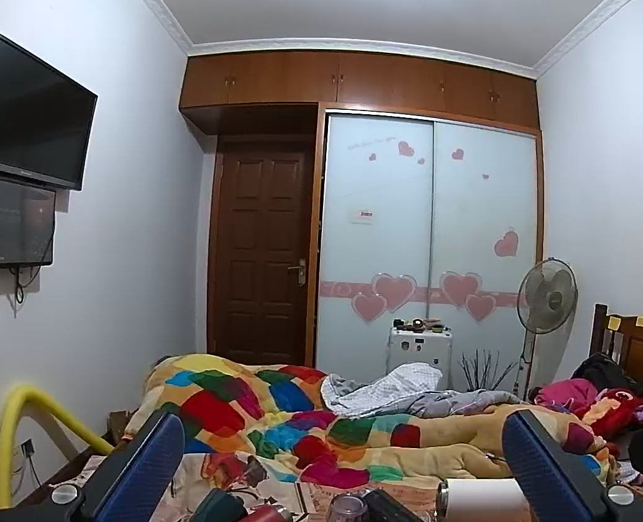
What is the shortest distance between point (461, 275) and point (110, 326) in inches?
83.54

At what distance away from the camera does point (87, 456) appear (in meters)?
1.38

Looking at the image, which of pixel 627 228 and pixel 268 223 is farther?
pixel 268 223

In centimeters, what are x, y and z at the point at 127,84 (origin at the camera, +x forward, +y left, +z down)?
(175.4, 107.3, -99.9)

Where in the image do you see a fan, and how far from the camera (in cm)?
[547, 303], 180.1 cm

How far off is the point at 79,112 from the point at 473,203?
90.47 inches

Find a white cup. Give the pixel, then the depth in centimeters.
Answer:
(481, 502), 45.6 centimeters

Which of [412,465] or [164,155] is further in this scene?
[164,155]

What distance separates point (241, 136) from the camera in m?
3.12

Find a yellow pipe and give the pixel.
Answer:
[6, 437]

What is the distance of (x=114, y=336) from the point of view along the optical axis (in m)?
1.81

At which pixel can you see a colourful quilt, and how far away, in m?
[318, 427], 1.015 m

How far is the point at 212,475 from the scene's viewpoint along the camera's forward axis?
2.334 feet

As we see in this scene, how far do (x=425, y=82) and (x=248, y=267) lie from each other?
6.460 ft

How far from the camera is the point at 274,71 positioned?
8.043 ft

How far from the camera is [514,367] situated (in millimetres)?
2137

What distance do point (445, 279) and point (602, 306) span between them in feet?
3.44

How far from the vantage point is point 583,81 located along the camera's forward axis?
1699 millimetres

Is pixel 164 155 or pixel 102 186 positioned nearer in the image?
pixel 102 186

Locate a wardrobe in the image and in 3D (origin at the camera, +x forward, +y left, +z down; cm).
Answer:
[429, 239], at (239.2, -69.1, -14.8)

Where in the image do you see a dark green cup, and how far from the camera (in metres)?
[214,513], 0.452 metres

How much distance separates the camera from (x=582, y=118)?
1773 millimetres

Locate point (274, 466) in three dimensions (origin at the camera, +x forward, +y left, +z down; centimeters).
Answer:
(84.8, 12.3, 50.6)
